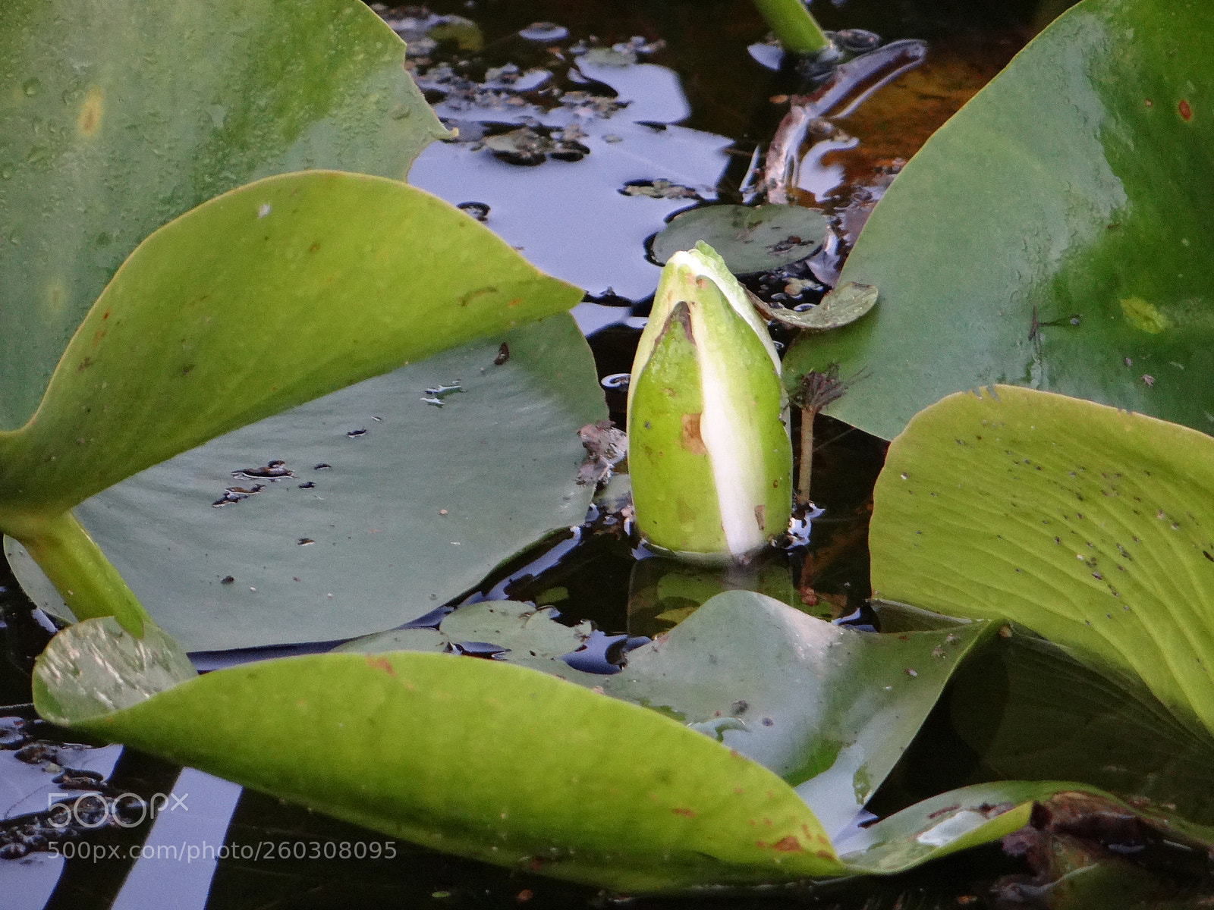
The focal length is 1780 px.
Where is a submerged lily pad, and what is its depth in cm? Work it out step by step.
Position in the image: (746, 234)
Edge pixels: (653, 238), (825, 233)
Apparent size = sqrt((825 - 653)**2 + (238 - 233)**2) = 172 px
Physical size ~ 4.5 cm
Depth = focal length * physical size / apparent size = 1780 * 4.5 / 172 = 46.6 cm
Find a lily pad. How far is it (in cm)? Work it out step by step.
Position in the image: (501, 764)
Edge pixels: (34, 677), (1098, 794)
Apparent size = sqrt((1098 - 34)**2 + (794 - 677)**2) = 1070 px
Physical size ~ 17.6 cm
Depth = focal length * physical size / apparent size = 1780 * 17.6 / 1070 = 29.3 cm
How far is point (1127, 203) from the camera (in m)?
0.37
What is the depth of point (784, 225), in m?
0.47
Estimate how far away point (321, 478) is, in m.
0.38
